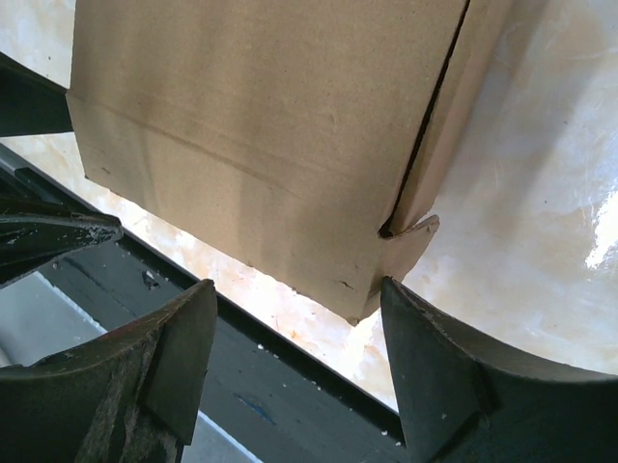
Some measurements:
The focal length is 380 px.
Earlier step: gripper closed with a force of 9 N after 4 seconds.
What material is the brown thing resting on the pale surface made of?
Cardboard
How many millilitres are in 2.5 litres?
2,500 millilitres
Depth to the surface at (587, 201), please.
5.8 inches
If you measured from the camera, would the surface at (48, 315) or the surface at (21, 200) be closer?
the surface at (21, 200)
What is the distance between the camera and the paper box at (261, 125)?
5.6 inches
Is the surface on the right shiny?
Yes, it reflects light.
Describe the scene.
A brown cardboard object with folded edges lies on a pale, glossy, marbled surface. Black gripper parts reach in from the left and bottom of the view. A dark strip and a greyish area are visible toward the lower left.
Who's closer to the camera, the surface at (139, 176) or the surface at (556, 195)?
the surface at (556, 195)
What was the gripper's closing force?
The gripper's closing force was 9 N.
